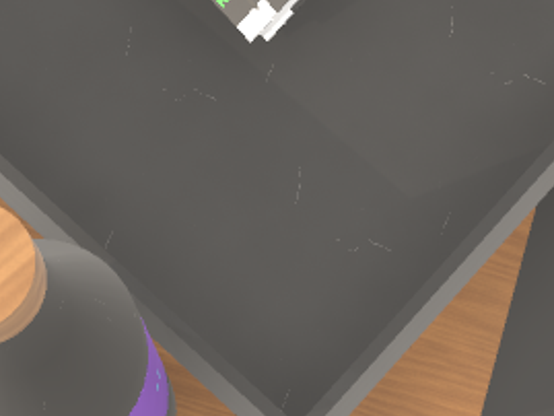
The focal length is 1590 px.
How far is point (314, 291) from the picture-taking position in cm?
58.6

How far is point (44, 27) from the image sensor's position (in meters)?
0.615

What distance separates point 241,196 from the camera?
59.6 centimetres

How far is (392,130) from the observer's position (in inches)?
23.69

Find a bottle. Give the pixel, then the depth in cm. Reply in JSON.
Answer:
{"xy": [40, 351], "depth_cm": 39.2}

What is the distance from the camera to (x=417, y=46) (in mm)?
611
